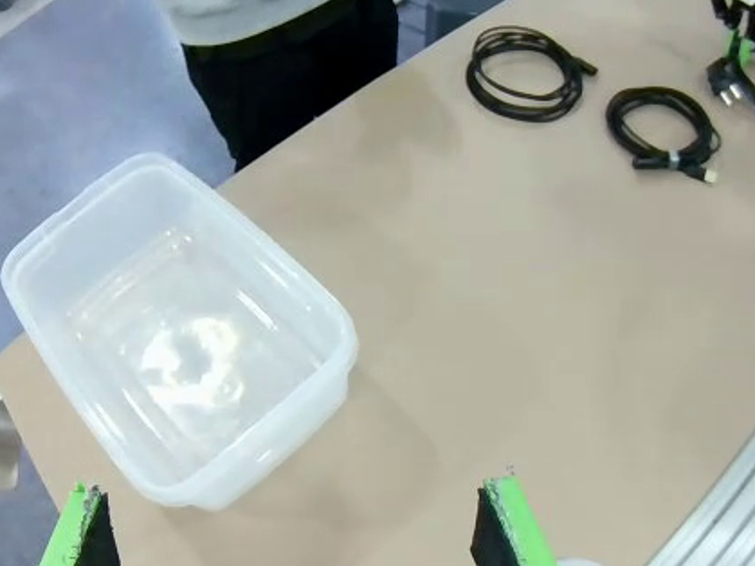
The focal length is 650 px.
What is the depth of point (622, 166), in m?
0.65
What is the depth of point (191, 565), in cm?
54.1
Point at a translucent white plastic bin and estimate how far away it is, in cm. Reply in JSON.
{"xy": [202, 354], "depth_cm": 63.7}
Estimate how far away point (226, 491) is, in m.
0.52
